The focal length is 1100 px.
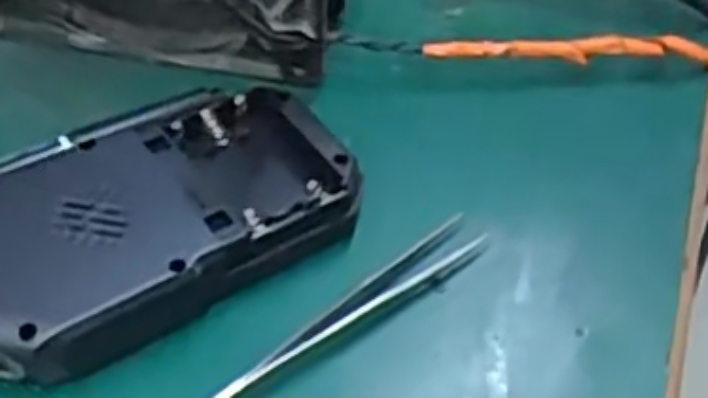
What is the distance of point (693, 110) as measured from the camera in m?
0.368

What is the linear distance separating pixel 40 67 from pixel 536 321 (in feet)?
0.583

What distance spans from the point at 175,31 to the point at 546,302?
0.150 metres

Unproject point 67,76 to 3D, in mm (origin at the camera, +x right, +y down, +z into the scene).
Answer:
(-92, -39, 352)

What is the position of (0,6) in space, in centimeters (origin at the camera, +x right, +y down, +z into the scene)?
(-11.3, -6.2, 35.2)

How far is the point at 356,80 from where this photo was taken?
347 mm

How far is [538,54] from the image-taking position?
349 mm

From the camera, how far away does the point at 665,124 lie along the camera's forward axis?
36.9 cm

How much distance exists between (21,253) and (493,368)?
12.1 centimetres

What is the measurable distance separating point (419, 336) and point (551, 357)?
35 mm

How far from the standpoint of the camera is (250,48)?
0.346m

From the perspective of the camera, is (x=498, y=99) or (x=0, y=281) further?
(x=498, y=99)

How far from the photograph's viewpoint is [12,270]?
269 millimetres

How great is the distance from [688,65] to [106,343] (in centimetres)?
20.7

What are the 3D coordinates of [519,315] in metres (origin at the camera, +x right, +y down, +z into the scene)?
(0.044, 0.031, 0.293)

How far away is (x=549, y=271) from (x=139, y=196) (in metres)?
0.113

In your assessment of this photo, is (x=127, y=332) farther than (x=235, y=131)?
No

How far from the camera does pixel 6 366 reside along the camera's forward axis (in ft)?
0.857

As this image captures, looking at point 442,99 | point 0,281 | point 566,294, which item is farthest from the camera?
point 442,99

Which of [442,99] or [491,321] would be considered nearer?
[491,321]

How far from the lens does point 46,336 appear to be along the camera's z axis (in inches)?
10.21

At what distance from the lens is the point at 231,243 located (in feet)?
0.917

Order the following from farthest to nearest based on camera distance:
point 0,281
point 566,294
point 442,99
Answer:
point 442,99 > point 566,294 > point 0,281
